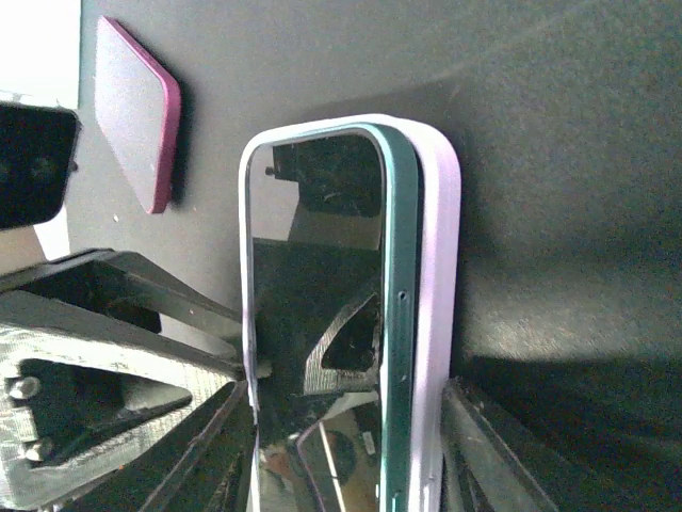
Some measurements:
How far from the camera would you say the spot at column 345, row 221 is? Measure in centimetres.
Close to 9.3 centimetres.
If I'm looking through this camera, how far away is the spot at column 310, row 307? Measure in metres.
I'd estimate 0.109 metres.
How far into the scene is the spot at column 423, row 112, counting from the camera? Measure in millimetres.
96 millimetres, roughly.
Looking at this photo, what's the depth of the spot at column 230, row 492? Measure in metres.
About 0.082 metres.
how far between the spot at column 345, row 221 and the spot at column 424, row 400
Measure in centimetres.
Somewhere around 4.2 centimetres.
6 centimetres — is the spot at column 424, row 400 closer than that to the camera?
No
